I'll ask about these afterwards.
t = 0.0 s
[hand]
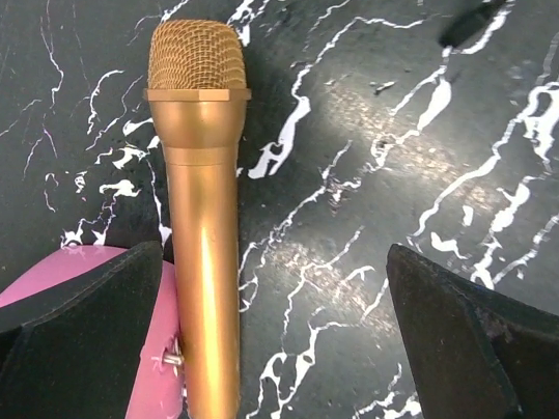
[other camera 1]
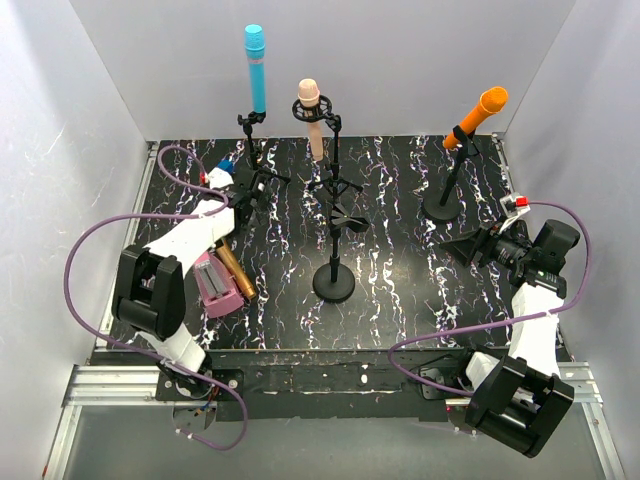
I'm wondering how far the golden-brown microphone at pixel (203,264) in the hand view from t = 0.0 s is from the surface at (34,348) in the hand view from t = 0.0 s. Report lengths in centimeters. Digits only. 13.1
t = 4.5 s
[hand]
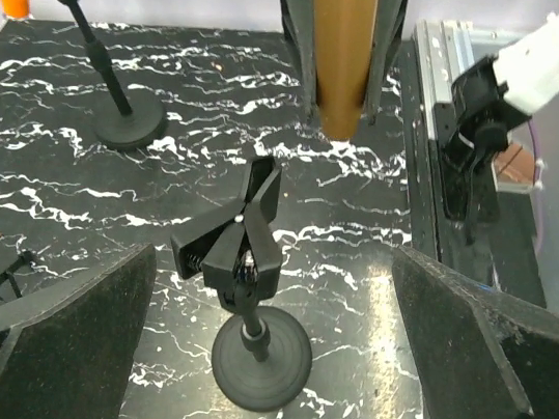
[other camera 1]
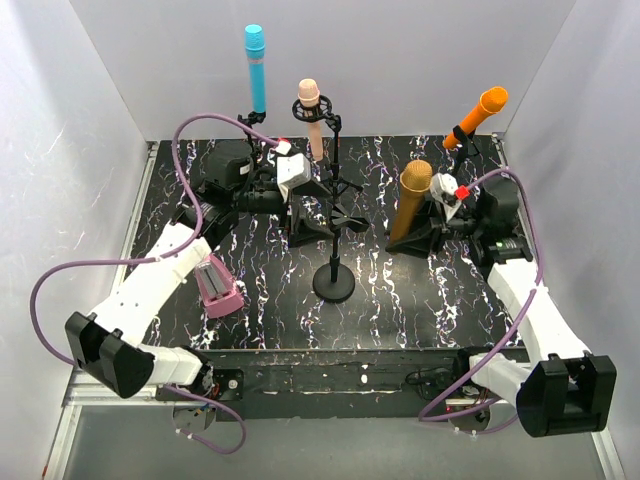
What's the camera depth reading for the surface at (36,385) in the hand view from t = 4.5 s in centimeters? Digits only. 7.8
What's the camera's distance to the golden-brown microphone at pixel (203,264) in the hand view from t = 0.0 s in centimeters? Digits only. 20.4
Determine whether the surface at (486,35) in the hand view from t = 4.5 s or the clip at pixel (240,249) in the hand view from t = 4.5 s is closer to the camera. clip at pixel (240,249) in the hand view from t = 4.5 s
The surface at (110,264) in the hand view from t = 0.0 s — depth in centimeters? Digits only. 11.9
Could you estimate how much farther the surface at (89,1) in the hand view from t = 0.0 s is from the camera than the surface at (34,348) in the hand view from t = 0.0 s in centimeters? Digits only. 13.7
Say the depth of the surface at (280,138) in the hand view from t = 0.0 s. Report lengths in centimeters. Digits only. 22.1
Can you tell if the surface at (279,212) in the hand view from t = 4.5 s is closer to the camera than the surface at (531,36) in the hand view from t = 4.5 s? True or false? False
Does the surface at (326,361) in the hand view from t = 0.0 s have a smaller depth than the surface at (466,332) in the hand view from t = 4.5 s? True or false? False
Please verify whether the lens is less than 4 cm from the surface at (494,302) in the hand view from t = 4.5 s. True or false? False
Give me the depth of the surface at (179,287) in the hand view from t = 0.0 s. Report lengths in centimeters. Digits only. 21.2
